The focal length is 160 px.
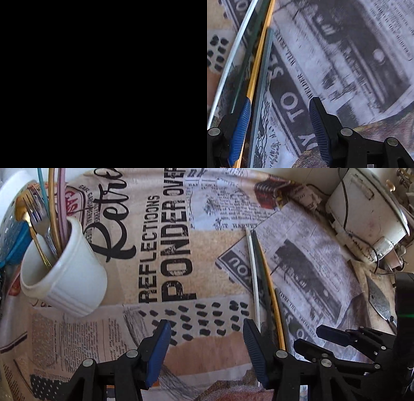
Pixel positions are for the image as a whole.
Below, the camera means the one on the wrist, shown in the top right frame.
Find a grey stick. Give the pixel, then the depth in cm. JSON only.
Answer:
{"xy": [263, 72], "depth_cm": 14.6}

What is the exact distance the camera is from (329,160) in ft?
0.24

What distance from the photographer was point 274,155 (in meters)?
0.14

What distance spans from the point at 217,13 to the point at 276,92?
122 mm

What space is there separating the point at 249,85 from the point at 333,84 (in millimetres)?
79

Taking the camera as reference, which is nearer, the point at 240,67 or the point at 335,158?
the point at 335,158

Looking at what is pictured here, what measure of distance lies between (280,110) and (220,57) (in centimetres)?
8.5

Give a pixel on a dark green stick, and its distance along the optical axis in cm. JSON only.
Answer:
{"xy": [256, 25], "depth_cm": 15.3}

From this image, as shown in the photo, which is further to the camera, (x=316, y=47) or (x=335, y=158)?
(x=316, y=47)

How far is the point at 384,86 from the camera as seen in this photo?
0.501 feet

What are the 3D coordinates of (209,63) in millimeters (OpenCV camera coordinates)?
(-107, -20, 146)

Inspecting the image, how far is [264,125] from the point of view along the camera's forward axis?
140 mm

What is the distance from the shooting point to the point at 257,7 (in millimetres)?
158

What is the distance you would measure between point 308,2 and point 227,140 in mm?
155

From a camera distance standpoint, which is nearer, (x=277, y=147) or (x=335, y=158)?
(x=335, y=158)

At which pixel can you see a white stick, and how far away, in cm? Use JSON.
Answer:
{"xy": [242, 26], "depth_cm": 15.0}

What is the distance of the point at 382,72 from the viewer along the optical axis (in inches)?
6.09

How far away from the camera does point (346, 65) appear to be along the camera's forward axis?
0.15 metres

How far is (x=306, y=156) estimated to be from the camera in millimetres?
139

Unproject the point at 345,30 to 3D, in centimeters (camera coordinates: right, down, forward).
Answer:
(3.8, -5.4, 15.8)
